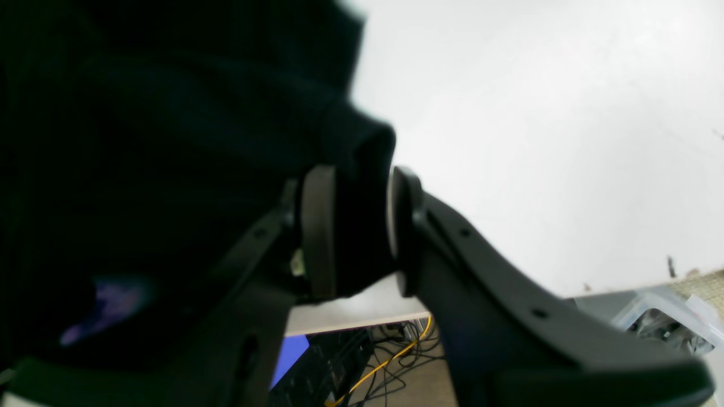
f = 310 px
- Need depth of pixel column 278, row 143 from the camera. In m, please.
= 0.146
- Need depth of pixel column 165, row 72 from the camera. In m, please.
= 0.151
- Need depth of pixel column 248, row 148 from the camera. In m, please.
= 0.149
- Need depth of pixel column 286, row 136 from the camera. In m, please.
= 0.144
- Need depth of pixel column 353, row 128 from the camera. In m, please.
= 0.128
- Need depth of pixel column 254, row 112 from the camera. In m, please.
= 0.146
